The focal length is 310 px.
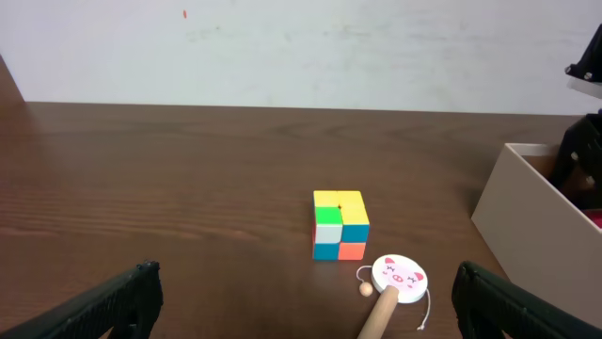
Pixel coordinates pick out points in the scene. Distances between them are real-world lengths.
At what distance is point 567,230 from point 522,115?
498mm

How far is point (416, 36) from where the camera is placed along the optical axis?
0.541 metres

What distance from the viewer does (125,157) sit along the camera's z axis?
45.2 centimetres

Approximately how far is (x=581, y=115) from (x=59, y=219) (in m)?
0.907

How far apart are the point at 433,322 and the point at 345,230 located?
10.5cm

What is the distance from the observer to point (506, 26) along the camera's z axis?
53.1cm

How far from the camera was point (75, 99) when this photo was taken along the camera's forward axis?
0.613 metres

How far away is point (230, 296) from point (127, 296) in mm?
208

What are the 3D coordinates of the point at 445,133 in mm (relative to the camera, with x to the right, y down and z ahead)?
(251, -66, 543)

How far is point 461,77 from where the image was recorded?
0.581 meters

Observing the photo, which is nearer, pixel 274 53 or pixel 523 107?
pixel 274 53

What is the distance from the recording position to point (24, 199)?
370 mm

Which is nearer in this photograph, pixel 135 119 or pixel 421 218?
pixel 421 218

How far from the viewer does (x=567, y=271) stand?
0.219 metres

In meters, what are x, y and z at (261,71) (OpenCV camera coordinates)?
(-0.082, -0.187, 0.578)

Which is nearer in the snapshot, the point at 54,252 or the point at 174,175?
the point at 54,252

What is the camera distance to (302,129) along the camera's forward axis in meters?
0.543
